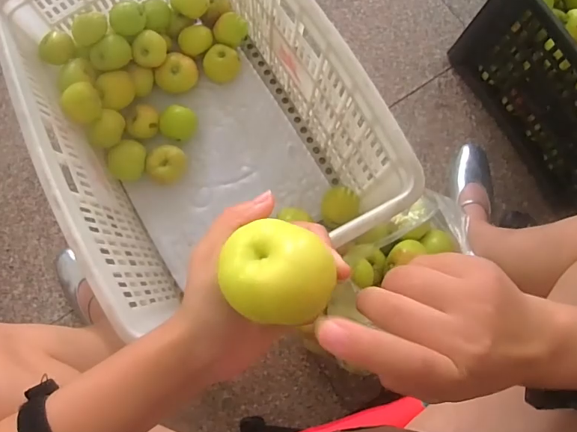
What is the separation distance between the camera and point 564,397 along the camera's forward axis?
24.5cm

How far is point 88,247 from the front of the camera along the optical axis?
18.44 inches

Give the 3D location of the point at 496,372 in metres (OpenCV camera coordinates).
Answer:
(0.100, 0.074, 0.193)

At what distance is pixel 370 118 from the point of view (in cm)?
51.0

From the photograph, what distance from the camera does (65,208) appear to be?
462mm

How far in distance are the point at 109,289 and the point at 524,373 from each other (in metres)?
0.405

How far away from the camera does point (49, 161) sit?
0.480 metres

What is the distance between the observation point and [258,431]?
2.296 feet

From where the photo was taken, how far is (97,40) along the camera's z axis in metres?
0.624

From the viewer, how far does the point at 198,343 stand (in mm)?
230

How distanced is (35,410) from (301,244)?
0.176 m

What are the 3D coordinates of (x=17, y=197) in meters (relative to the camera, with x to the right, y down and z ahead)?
(-0.490, -0.031, 0.732)

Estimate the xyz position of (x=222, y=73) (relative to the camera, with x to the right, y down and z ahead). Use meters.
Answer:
(-0.106, -0.235, 0.729)

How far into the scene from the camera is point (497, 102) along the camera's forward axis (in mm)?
772
